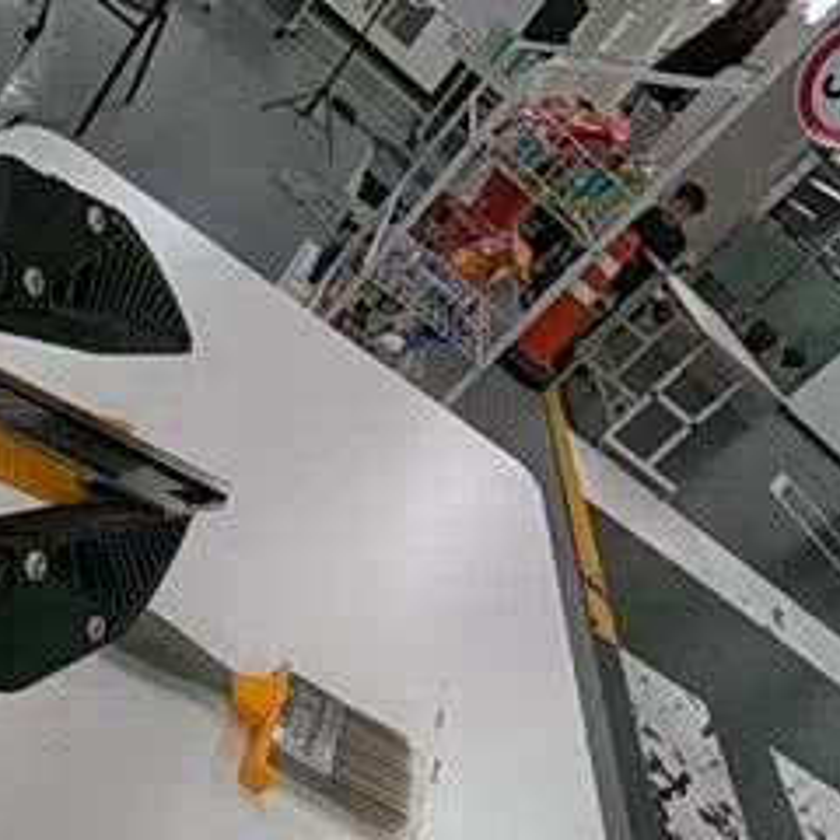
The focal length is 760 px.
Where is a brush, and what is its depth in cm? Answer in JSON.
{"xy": [320, 743], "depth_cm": 37.3}
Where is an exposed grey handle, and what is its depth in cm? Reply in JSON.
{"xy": [155, 642], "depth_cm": 35.5}
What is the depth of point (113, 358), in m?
0.504
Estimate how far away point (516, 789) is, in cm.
46.5
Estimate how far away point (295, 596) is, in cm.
45.9
